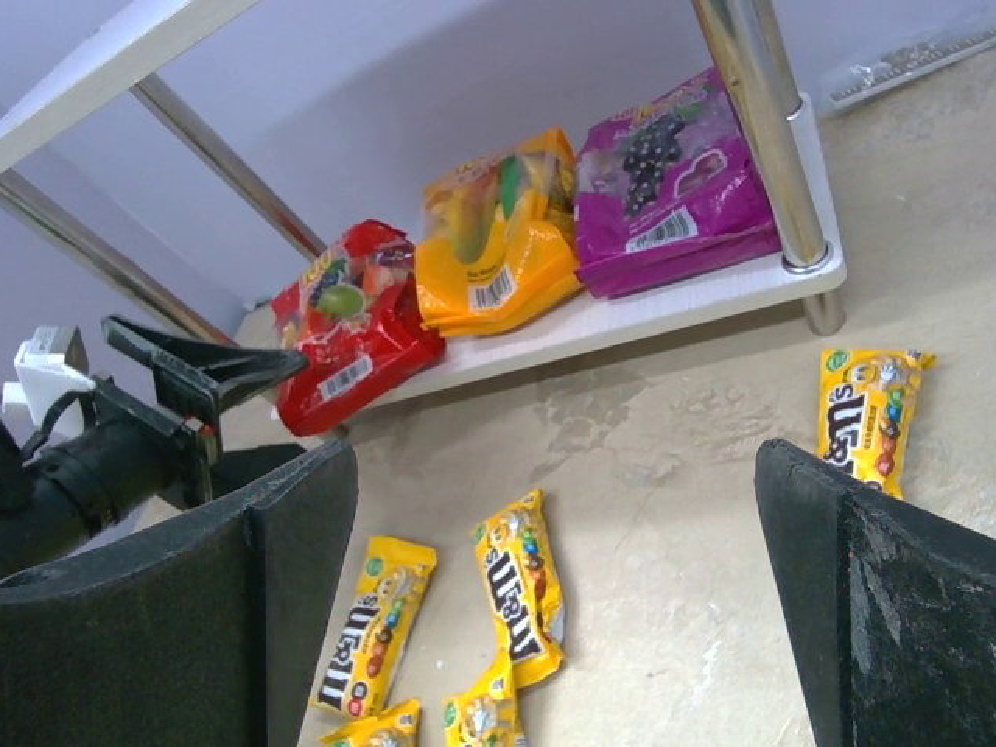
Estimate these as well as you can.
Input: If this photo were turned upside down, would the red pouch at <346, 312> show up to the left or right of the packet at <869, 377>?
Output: right
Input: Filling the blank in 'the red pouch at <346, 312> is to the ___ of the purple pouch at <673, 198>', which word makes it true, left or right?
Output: left
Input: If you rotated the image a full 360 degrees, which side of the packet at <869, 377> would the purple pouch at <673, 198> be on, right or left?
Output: left
